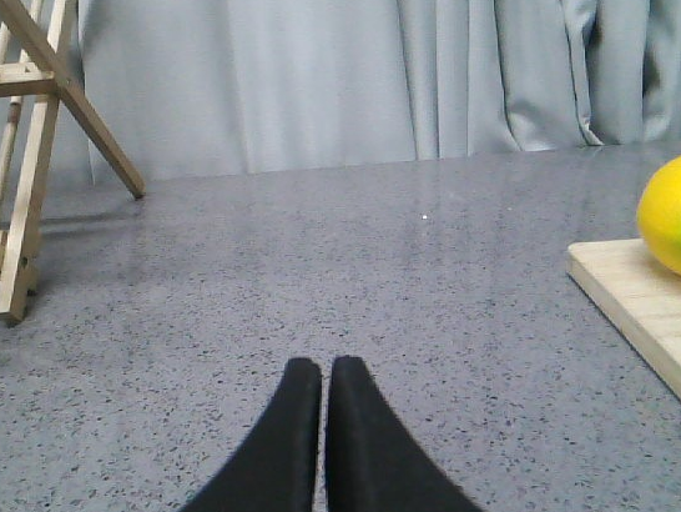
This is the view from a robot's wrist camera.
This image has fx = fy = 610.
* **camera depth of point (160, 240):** 513 millimeters
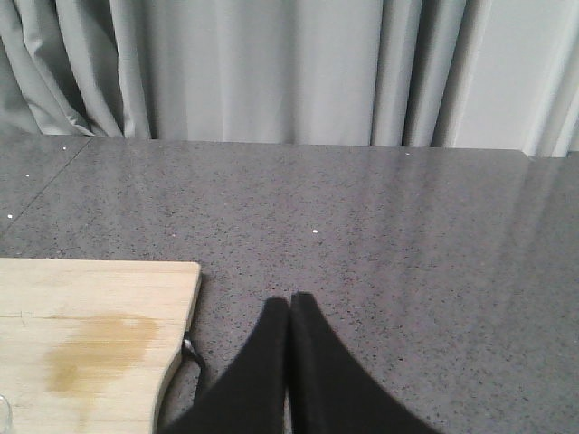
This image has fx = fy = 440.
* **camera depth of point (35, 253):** 441 millimeters
